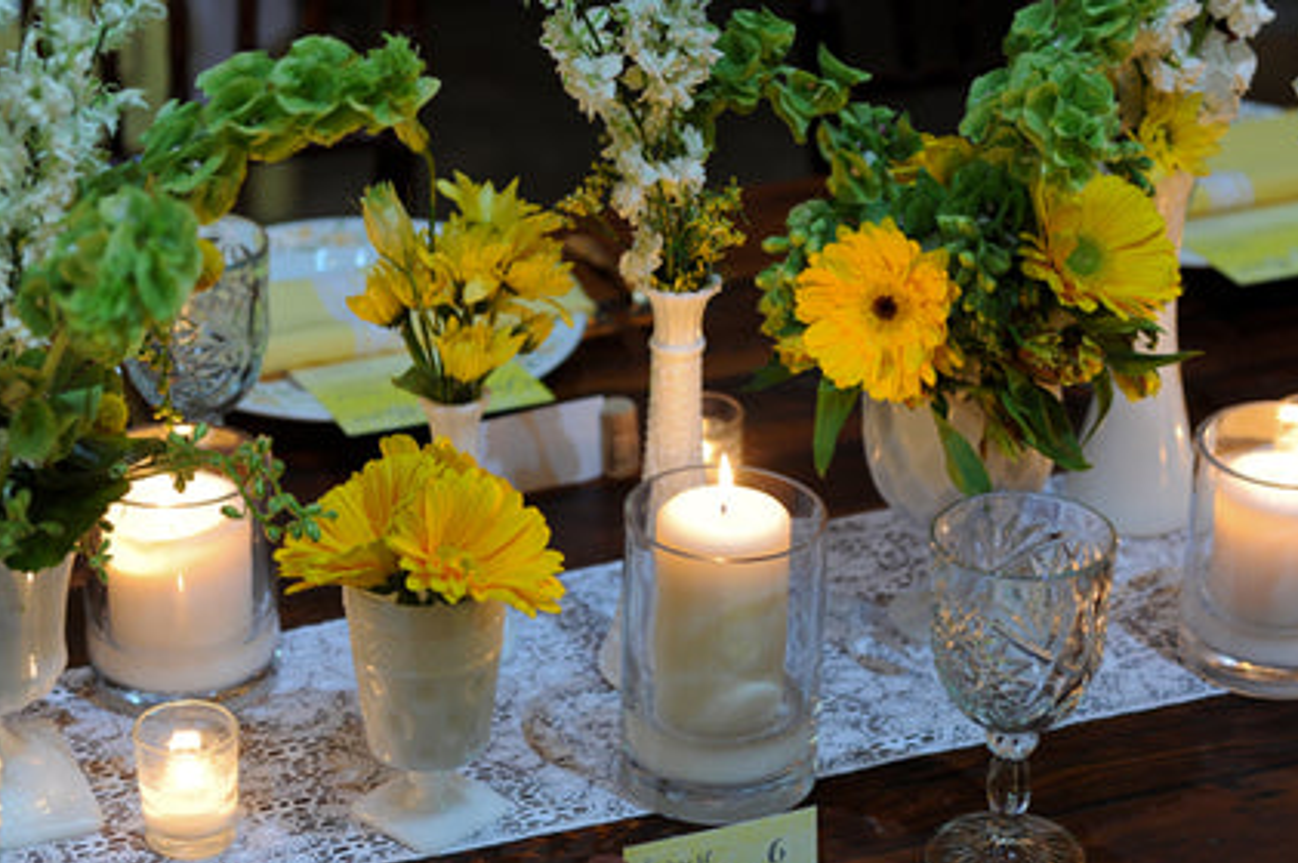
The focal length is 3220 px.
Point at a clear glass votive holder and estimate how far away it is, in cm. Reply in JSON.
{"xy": [722, 642], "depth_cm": 149.7}
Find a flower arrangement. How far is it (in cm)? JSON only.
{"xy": [430, 534], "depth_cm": 144.8}
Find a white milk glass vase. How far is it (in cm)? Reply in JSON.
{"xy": [667, 411], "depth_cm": 162.0}
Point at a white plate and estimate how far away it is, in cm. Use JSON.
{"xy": [353, 260], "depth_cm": 204.8}
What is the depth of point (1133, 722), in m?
1.613
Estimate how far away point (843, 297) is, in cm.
156.0
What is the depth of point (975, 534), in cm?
154.4
